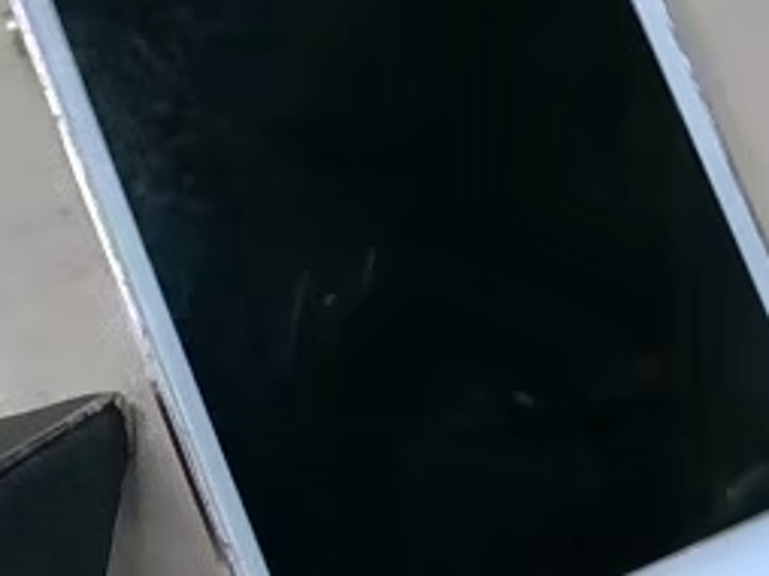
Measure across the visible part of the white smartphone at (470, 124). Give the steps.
Physical span ≈ 5.4 cm
Edges: (117, 270), (677, 40)
Span in the image = √((677 − 117)² + (270 − 40)²) = 605 px
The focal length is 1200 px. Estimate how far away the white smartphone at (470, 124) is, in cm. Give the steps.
Depth = focal length × physical span / span in the image = 1200 × 5.4 / 605 = 10.7 cm
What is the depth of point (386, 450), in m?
0.098
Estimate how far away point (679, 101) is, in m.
0.108
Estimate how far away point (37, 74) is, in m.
0.105
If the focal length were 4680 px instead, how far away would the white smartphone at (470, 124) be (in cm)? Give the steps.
Depth = focal length × physical span / span in the image = 4680 × 5.4 / 605 = 41.8 cm
